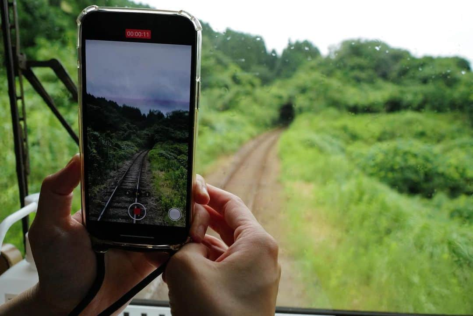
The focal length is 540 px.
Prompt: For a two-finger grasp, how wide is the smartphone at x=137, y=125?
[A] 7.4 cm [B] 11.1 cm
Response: A

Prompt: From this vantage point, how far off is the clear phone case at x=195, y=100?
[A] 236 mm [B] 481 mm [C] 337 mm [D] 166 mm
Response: C

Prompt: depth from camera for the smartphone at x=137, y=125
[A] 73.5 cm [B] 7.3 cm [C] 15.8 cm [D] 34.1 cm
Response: D

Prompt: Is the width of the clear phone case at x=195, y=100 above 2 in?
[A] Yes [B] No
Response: A

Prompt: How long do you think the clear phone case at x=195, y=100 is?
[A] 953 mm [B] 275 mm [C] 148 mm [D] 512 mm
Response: C

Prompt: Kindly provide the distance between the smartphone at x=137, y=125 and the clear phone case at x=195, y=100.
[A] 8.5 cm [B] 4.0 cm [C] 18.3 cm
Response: B

